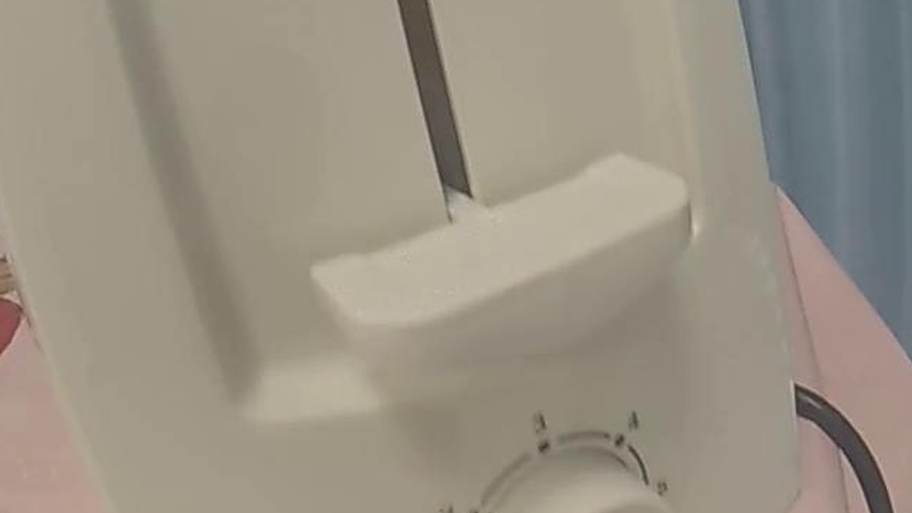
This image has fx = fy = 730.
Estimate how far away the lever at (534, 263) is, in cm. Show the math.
Real span: about 4.5 cm
Endpoints: (349, 340), (690, 199)
Apparent span = sqrt((690 - 349)^2 + (340 - 199)^2) = 369 px
Distance = focal length * real span / apparent span = 730 * 4.5 / 369 = 8.9 cm
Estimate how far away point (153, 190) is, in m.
0.078
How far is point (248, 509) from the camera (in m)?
0.087
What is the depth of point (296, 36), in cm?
8.8
